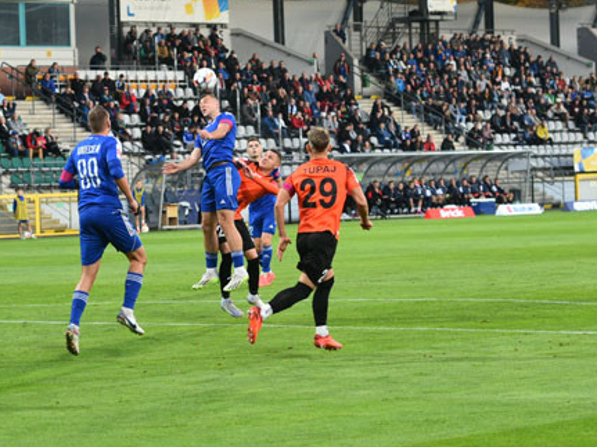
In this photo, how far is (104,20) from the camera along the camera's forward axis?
66717 millimetres

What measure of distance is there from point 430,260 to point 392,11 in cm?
4865

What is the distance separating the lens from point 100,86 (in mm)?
57933

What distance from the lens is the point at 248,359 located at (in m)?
14.3

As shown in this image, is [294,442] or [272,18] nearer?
[294,442]

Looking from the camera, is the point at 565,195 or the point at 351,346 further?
the point at 565,195

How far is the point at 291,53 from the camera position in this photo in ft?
227

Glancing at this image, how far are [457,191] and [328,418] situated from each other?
161 ft

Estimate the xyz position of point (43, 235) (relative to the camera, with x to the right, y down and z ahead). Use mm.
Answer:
(-7733, 378, 49109)

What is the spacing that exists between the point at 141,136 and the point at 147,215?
514 centimetres

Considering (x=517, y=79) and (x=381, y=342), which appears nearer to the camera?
(x=381, y=342)

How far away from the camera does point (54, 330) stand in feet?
57.6

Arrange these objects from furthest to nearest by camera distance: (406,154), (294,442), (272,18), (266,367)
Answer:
1. (272,18)
2. (406,154)
3. (266,367)
4. (294,442)

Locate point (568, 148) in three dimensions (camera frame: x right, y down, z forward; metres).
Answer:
(11.23, -3.11, 68.32)

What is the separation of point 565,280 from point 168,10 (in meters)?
44.5

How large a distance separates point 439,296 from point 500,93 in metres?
51.8

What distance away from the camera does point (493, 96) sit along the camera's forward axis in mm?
71079

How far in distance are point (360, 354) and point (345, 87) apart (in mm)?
53163

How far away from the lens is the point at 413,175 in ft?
192

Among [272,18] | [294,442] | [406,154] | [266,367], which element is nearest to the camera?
[294,442]

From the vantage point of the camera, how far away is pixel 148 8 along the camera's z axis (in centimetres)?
6512

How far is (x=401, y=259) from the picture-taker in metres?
29.9

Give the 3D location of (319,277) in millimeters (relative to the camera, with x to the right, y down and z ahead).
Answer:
(185, 483, 14577)
